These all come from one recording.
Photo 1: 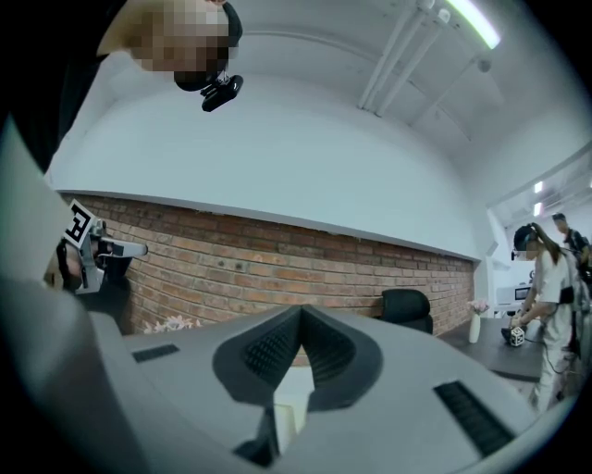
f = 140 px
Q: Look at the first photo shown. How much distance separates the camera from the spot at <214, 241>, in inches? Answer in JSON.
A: {"result_in": 24.5}
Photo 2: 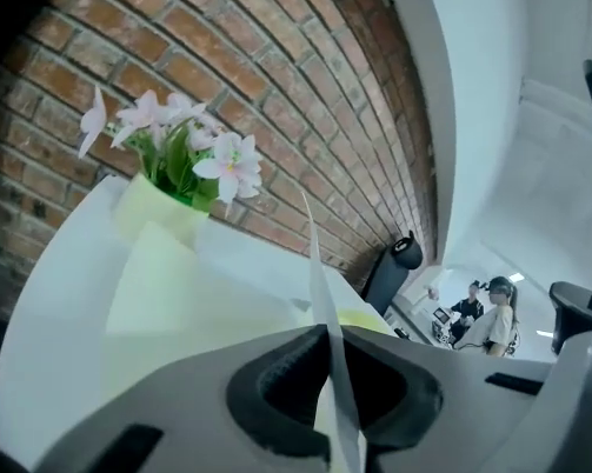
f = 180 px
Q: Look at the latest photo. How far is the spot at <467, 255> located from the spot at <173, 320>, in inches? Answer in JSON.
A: {"result_in": 121.1}
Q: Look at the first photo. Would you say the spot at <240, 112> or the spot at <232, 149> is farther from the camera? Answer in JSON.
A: {"result": "spot at <240, 112>"}
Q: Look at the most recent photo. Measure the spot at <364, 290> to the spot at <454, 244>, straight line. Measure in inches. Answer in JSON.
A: {"result_in": 71.2}
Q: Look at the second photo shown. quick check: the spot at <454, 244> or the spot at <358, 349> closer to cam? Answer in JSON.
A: {"result": "spot at <358, 349>"}
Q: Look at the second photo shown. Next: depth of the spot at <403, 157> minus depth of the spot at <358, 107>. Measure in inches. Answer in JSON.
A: {"result_in": 7.2}
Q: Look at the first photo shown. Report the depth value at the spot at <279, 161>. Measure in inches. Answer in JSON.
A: {"result_in": 25.7}
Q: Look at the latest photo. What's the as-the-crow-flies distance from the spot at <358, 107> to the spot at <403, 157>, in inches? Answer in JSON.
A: {"result_in": 12.3}
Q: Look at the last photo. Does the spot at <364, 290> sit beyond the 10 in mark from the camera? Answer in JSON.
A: {"result": true}
